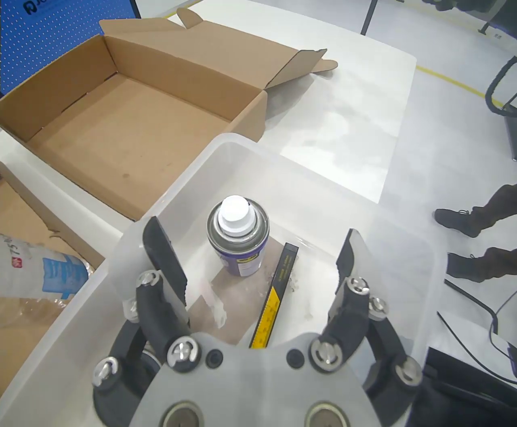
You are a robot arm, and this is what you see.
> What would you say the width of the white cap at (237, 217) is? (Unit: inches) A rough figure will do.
1
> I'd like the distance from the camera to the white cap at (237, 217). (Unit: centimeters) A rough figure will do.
11
